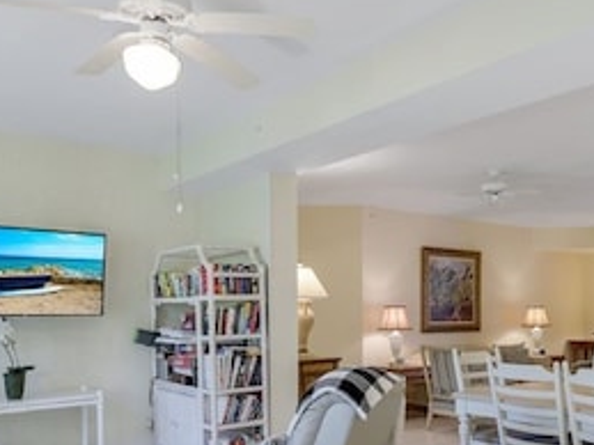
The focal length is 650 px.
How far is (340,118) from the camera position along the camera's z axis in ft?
11.2

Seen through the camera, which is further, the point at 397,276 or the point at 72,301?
the point at 397,276

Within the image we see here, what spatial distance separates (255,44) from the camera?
10.5 feet

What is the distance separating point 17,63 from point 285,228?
187 centimetres

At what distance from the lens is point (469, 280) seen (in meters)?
8.04

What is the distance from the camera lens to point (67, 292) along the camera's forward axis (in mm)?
4746

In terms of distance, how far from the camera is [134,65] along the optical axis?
2.51 m

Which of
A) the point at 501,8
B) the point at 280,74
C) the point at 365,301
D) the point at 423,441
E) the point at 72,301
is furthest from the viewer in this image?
the point at 365,301

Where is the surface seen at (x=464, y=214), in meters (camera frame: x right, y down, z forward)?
(2.09, -0.08, 7.87)

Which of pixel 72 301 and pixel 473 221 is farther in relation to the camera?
pixel 473 221

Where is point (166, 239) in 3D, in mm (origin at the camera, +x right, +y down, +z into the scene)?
(-1000, 170, 5384)

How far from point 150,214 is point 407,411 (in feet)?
12.4

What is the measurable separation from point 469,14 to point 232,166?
2.16 meters

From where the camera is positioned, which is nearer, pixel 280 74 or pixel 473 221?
pixel 280 74

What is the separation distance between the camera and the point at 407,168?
17.9 ft

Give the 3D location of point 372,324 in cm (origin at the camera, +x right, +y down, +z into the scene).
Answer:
(88, 116, 715)

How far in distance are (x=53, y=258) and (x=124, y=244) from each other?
615 mm

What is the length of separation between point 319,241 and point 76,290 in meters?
2.85

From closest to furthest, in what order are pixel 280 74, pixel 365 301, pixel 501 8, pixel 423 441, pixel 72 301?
pixel 501 8
pixel 280 74
pixel 72 301
pixel 423 441
pixel 365 301

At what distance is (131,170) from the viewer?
209 inches

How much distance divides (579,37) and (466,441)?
2.56 m

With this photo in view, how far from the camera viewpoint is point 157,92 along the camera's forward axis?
3.93 metres

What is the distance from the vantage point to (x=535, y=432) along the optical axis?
3292 millimetres
